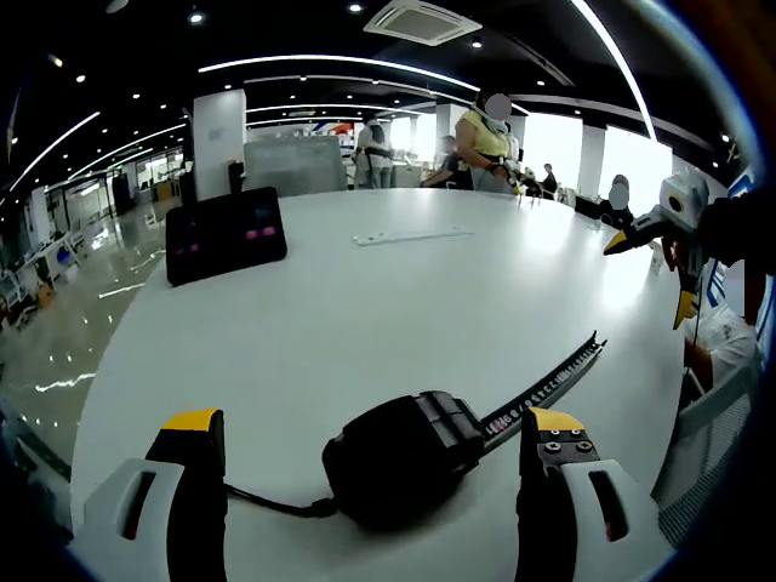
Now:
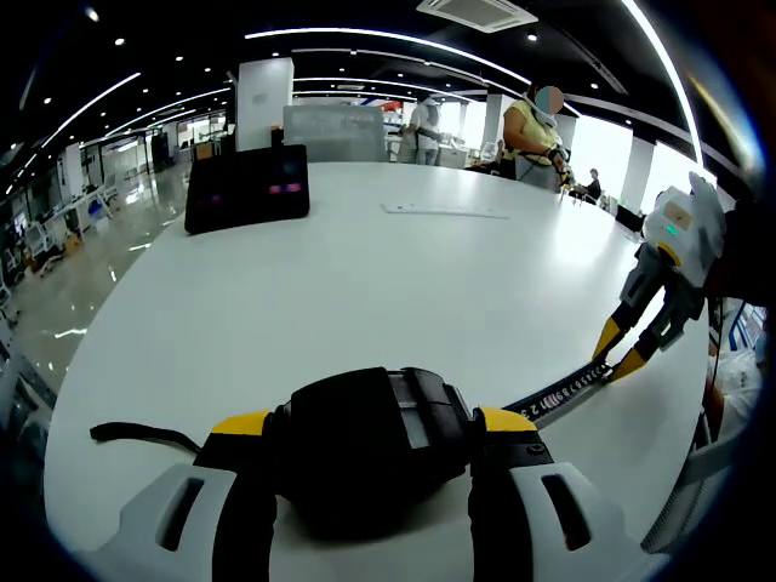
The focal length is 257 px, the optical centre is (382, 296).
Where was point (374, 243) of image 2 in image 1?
[354, 278]
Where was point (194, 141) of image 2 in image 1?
[153, 181]
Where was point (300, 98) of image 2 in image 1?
[253, 130]
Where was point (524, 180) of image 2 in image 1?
[481, 188]
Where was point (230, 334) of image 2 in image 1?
[242, 383]
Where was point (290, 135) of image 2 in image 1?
[250, 170]
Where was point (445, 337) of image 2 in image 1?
[436, 357]
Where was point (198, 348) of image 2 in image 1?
[214, 401]
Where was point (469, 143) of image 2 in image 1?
[422, 157]
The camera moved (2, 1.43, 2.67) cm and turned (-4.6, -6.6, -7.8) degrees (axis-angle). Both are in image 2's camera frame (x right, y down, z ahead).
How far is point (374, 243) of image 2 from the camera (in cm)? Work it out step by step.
Match in image 1: (354, 278)
Lens distortion: small
Without the rotation = (354, 278) rotated by (4.6, 6.6, 7.8) degrees = (388, 256)
Disparity in x = 388 - 374 = 14 px
Pixels from centre = 388 - 382 = 6 px
Depth = (focal length * move right - pixels from centre * move ahead) / disparity = (257 * 2 - 6 * 2.67) / 14 = (514 - 16.02) / 14 = 497.98 / 14 = 35.6 cm
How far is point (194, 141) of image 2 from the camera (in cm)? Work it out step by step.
Match in image 1: (153, 181)
Lens distortion: too large to triangulate
Estimated depth ≈ 368.3 cm
